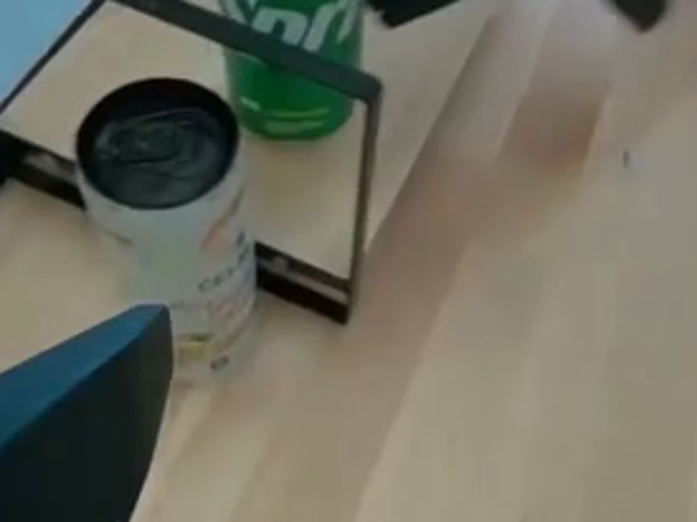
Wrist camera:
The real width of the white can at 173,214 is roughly 4.7cm.
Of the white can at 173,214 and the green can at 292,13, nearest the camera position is the white can.
